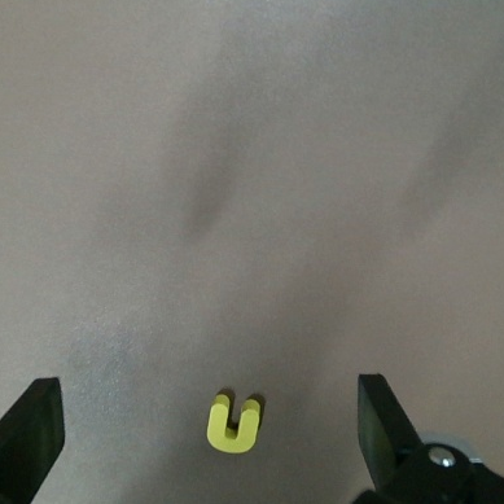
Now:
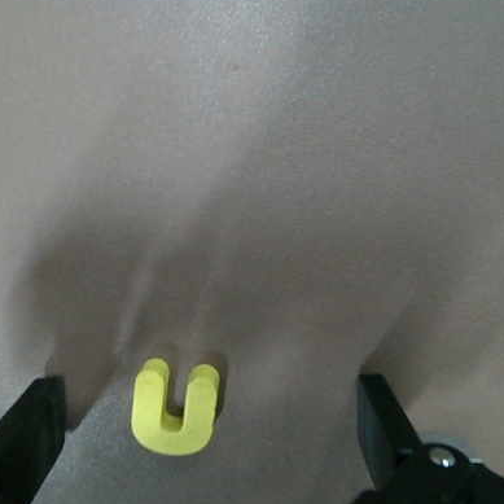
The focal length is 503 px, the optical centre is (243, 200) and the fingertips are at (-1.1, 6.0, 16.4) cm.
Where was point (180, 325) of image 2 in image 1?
[235, 360]
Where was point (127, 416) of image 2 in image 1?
[204, 427]
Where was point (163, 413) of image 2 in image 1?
[226, 427]
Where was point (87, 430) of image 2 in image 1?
[173, 432]
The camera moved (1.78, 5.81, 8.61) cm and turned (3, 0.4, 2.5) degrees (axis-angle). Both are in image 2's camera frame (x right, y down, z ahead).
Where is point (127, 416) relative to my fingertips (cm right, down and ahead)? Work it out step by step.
In image 1: (204, 427)
Lens distortion: small
Corrected for the turn = (204, 427) rotated by (-3, -0.4, -2.5) degrees = (210, 461)
Parallax in x = 210 − 127 = 83 px
Pixels from centre = 210 − 243 = -33 px
Depth = (focal length × move right − pixels from centre × move ahead) / parallax = (503 × 1.78 − (-33) × 8.61) / 83 = (895.34 − (-284.13)) / 83 = 1179.47 / 83 = 14.2 cm
Right of the camera = (x − centre x) × depth / focal length = (127 − 243) × 14.2 / 503 = -3.3 cm
Down from the camera = (y − centre y) × depth / focal length = (416 − 200) × 14.2 / 503 = 6.1 cm
From the fingertips = (right, down, depth) − fingertips = (-3.3, 6.1, 14.2) − (-1.1, 6.0, 16.4) = (-2.2, 0.1, -2.2) cm
Is that point where the fingertips would close? maybe
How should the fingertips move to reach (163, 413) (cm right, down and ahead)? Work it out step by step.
In image 1: (226, 427)
Lens distortion: small
Corrected for the turn = (226, 427) rotated by (-3, -0.4, -2.5) degrees = (233, 460)
Parallax in x = 233 − 163 = 70 px
Pixels from centre = 233 − 243 = -10 px
Depth = (focal length × move right − pixels from centre × move ahead) / parallax = (503 × 1.78 − (-10) × 8.61) / 70 = (895.34 − (-86.1)) / 70 = 981.44 / 70 = 14.0 cm
Right of the camera = (x − centre x) × depth / focal length = (163 − 243) × 14.0 / 503 = -2.2 cm
Down from the camera = (y − centre y) × depth / focal length = (413 − 200) × 14.0 / 503 = 5.9 cm
From the fingertips = (right, down, depth) − fingertips = (-2.2, 5.9, 14.0) − (-1.1, 6.0, 16.4) = (-1.1, -0.1, -2.4) cm
Is that point where the fingertips would close? yes
